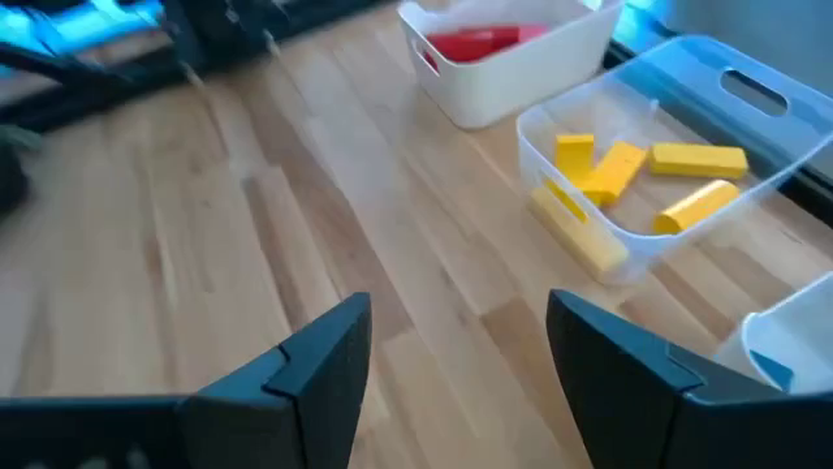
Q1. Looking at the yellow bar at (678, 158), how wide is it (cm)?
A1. Measured across, the yellow bar at (678, 158) comes to 2.8 cm.

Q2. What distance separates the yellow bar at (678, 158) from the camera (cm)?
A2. The scene depth at the yellow bar at (678, 158) is 36.0 cm.

